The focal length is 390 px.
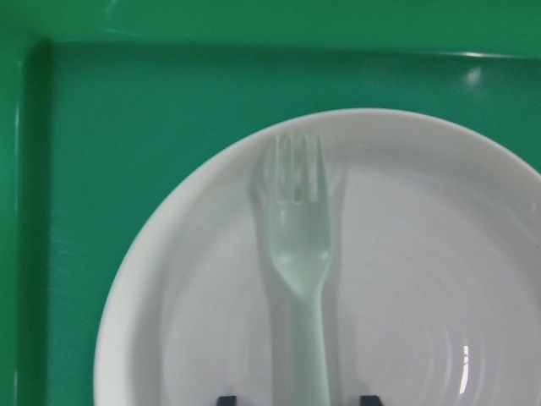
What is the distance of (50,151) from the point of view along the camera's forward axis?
0.504ft

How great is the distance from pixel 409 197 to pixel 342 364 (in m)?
0.069

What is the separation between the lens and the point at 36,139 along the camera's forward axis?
0.502 ft

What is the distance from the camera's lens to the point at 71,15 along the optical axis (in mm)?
140

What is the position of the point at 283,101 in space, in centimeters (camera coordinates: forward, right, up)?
(15.7, 0.5, 4.1)

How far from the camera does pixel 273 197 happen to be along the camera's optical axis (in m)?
0.147

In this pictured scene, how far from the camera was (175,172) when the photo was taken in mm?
156

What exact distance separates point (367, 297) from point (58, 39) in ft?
0.509

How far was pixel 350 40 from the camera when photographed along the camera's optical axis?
153mm

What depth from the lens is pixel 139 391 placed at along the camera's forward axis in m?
0.142

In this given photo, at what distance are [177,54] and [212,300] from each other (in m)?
0.097

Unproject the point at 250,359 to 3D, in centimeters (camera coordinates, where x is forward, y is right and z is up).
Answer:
(14.9, -0.8, -5.9)

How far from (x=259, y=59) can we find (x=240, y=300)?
9.5 centimetres

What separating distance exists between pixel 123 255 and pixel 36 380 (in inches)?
2.30

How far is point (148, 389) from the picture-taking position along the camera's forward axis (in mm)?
144

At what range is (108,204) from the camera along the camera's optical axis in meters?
0.155

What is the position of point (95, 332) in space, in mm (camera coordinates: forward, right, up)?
(154, -69, -50)

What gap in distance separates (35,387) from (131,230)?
7.1 centimetres
